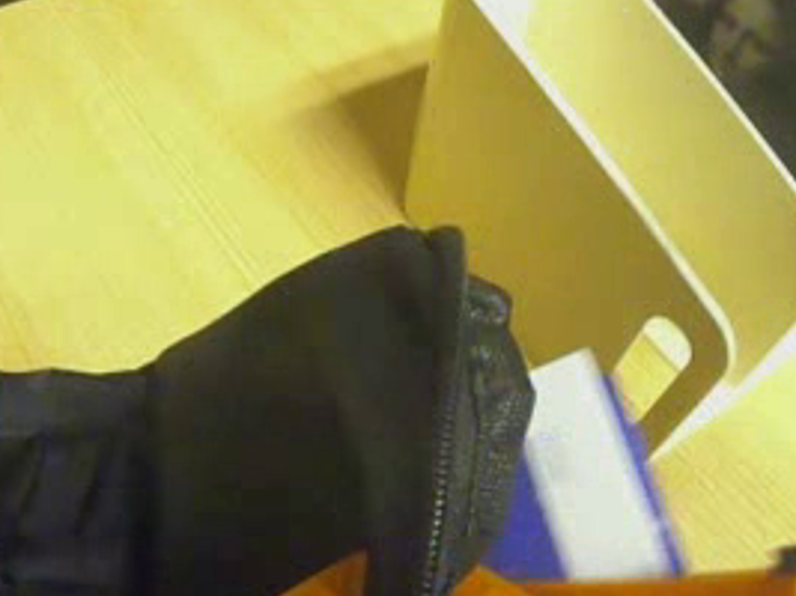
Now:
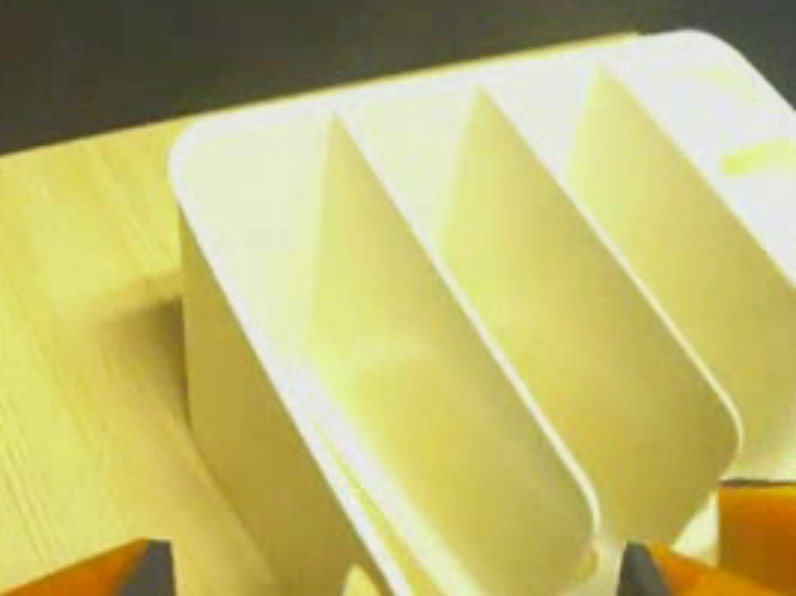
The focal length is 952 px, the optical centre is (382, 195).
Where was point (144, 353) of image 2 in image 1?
[339, 141]
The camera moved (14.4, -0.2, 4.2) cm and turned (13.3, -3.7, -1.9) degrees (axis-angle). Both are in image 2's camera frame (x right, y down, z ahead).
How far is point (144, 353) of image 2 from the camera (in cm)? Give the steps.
In image 1: (339, 141)
Lens distortion: too large to triangulate
Estimated depth ≈ 51.0 cm
